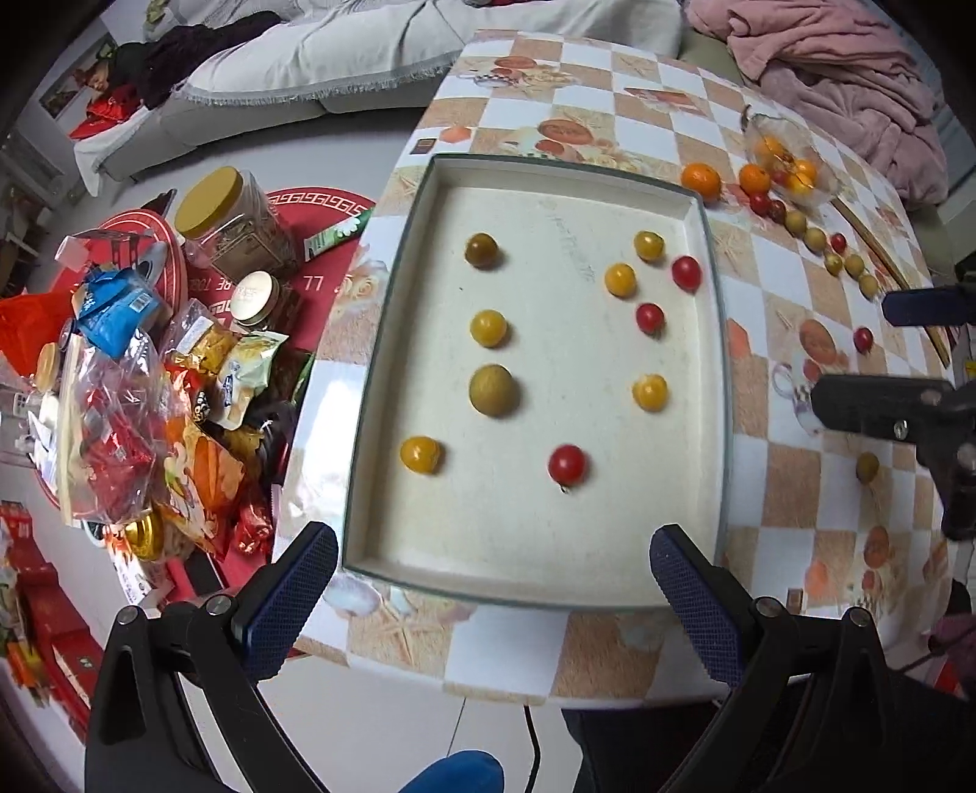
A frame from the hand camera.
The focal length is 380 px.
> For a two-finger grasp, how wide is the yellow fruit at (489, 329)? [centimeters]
2.2cm
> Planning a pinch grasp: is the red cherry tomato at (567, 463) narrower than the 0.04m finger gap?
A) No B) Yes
B
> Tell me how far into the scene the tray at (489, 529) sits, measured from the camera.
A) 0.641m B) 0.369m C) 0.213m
C
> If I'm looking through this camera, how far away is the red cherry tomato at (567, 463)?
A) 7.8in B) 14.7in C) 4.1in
A
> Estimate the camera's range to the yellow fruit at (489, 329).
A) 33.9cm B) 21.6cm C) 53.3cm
B
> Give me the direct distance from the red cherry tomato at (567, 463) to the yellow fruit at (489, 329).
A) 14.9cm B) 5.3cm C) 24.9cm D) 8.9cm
D
